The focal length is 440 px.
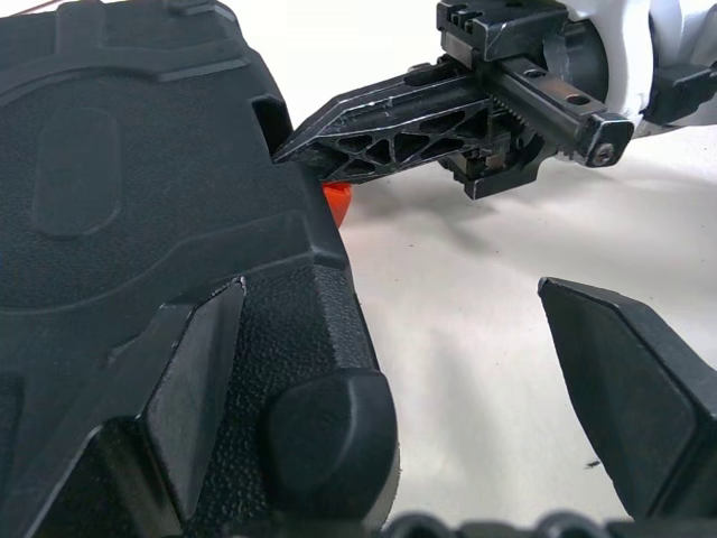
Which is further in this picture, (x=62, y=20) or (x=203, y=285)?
(x=62, y=20)

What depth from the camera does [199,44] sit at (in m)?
0.166

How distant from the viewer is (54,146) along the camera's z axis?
13.2 centimetres

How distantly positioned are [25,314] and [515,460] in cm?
14.2

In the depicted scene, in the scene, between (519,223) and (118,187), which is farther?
(519,223)

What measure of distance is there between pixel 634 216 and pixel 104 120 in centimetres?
22.2

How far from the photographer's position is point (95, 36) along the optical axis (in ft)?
0.553

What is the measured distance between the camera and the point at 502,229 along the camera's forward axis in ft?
0.654

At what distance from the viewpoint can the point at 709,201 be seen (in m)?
0.214

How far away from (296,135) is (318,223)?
0.042 meters

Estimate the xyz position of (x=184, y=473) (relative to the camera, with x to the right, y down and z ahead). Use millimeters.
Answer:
(-28, 32, 69)

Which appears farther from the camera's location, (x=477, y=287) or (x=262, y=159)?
(x=477, y=287)

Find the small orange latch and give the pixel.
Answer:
(336,201)

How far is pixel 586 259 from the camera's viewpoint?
19.0cm

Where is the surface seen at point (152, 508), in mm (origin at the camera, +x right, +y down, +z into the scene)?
(-31, 35, 65)

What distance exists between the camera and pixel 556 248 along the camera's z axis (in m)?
0.193

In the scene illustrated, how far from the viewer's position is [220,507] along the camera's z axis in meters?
0.079

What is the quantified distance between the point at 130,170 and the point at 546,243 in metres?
0.164
